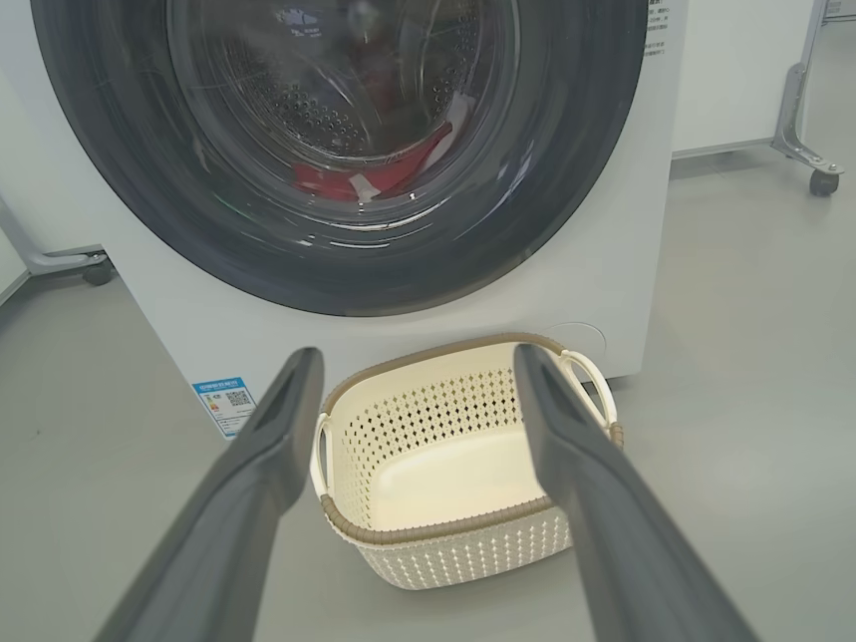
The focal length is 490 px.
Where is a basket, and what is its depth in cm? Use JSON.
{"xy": [391, 441], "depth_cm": 58.3}
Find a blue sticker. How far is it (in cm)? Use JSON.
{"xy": [226, 399], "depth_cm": 62.0}
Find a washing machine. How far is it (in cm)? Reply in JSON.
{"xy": [351, 107], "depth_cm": 48.1}
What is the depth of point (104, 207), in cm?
46.5
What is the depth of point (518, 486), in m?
0.541
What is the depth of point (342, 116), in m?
0.486
